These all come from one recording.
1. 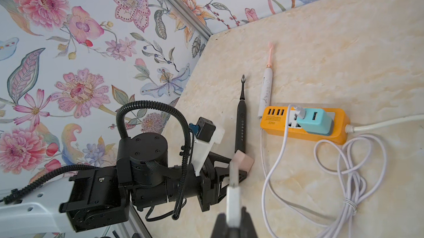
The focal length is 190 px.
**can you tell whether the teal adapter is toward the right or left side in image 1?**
right

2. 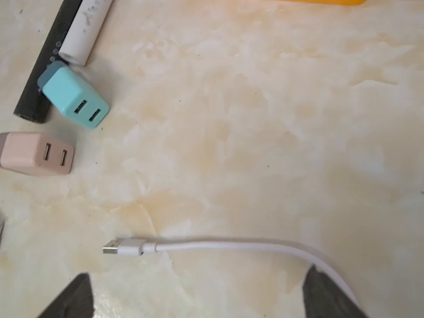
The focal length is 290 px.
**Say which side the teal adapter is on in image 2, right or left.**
left

